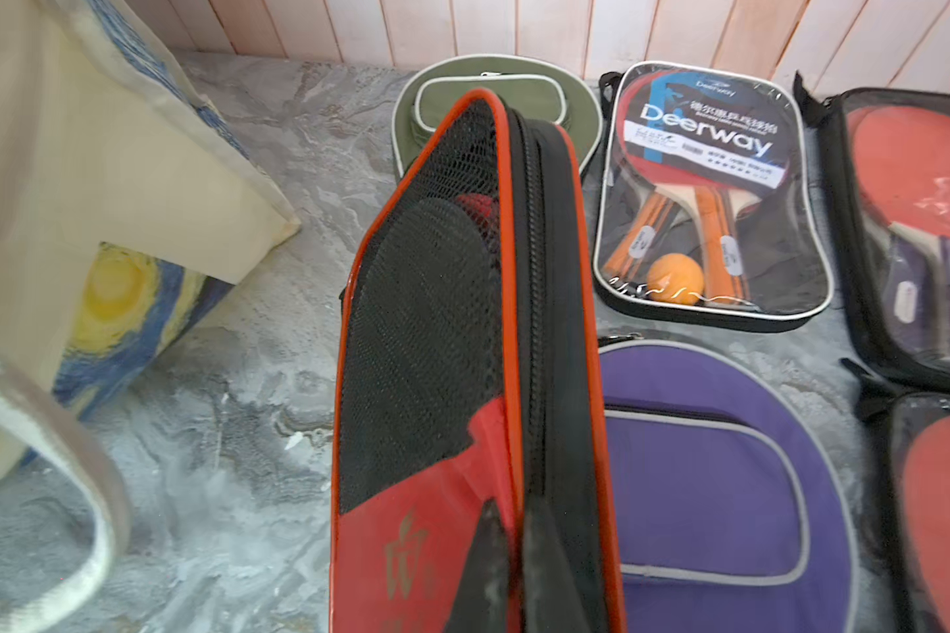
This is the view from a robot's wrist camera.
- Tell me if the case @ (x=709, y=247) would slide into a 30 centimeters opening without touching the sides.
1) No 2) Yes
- 2)
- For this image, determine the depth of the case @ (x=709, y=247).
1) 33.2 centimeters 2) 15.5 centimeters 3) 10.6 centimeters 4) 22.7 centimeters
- 1)
